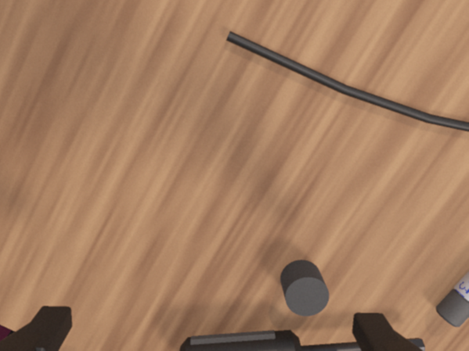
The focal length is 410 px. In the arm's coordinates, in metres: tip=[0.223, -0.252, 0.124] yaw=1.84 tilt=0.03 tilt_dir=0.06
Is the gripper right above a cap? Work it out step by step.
Cap: pixel (304, 288)
Going straight down, the gripper lands at: (214, 265)
Offset right in the image ~ 0.035 m
Offset up in the image ~ 0.000 m
Image right, in the arm's axes = (cos(yaw), sin(yaw)) = (cos(1.84), sin(1.84)) = (-0.266, 0.964)
Image up, in the arm's axes = (-sin(yaw), cos(yaw)) = (-0.964, -0.266)
Move = offset right * image right + offset up * image up = 0.035 * (-0.266, 0.964) + 0.000 * (-0.964, -0.266) = (-0.009, 0.034) m
Target = tip + move = (0.223, -0.252) + (-0.009, 0.034) = (0.214, -0.218) m
Length of the move = sqrt((-0.009)**2 + 0.034**2) = 0.035 m
Lined up (within 0.02 m)? 0.035 >= 0.02, so no
